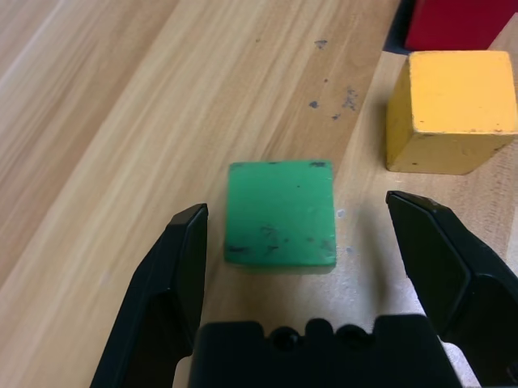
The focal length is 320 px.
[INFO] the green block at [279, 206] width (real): 40 millimeters
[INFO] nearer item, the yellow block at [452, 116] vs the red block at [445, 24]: the yellow block
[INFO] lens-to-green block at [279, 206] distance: 119 millimeters
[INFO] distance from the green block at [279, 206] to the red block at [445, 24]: 131 millimeters
